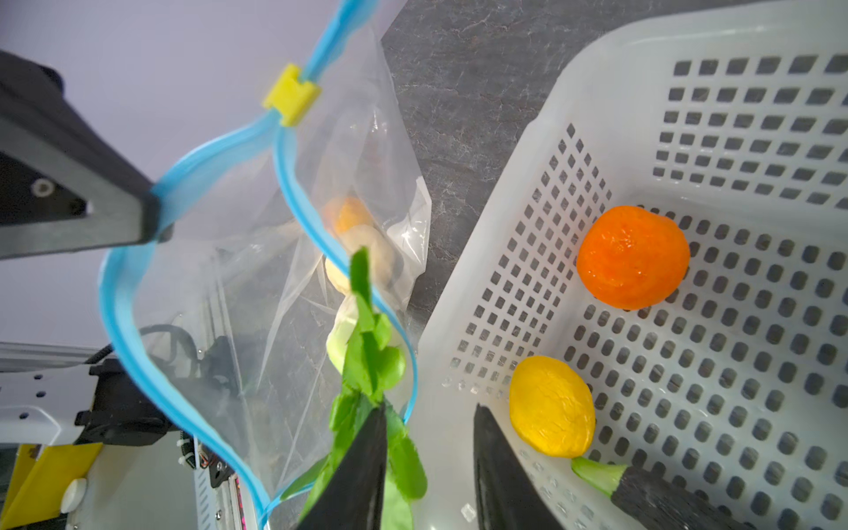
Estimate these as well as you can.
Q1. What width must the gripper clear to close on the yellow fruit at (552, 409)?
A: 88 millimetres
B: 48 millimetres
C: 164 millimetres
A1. B: 48 millimetres

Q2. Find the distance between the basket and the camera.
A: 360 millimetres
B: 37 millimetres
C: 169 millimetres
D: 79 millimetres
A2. C: 169 millimetres

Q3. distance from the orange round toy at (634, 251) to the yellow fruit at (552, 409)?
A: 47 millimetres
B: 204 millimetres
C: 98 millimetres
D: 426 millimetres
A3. C: 98 millimetres

